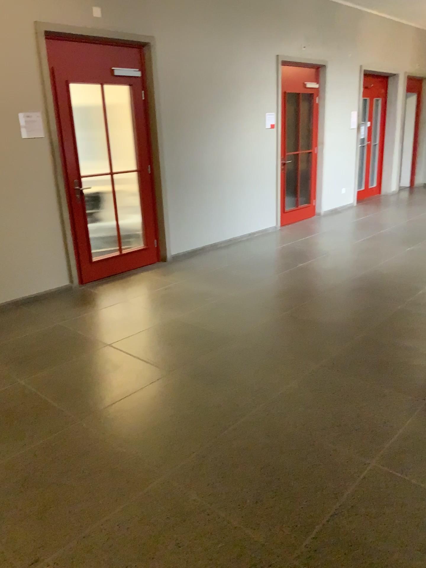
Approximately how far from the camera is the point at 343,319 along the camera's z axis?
12.5ft

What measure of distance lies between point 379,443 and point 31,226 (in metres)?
3.52

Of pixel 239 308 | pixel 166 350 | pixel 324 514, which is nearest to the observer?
pixel 324 514

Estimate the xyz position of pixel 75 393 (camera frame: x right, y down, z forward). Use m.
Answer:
(-0.84, 0.70, 2.89)

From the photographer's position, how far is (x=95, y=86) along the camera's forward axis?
4.67 metres

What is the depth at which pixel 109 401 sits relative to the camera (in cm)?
278

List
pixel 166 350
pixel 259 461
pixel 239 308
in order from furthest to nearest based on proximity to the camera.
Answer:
pixel 239 308 → pixel 166 350 → pixel 259 461

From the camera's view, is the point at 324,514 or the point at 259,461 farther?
the point at 259,461

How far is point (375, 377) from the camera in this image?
9.63 ft

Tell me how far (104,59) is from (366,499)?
4475 mm

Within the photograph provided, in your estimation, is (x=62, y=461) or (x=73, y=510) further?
(x=62, y=461)

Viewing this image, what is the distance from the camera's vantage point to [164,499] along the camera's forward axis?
79.5 inches

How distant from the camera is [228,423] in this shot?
2.53 meters

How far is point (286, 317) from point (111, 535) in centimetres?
240

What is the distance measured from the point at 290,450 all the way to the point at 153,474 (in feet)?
2.19

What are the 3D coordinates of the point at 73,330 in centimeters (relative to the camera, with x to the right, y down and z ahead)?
(-112, 43, 381)

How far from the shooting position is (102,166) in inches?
192

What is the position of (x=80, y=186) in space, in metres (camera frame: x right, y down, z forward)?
(-1.33, -0.92, 4.73)

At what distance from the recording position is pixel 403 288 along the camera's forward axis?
175 inches

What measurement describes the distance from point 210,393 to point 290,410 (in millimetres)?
498

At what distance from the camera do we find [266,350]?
11.0 ft

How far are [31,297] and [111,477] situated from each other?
9.16 feet
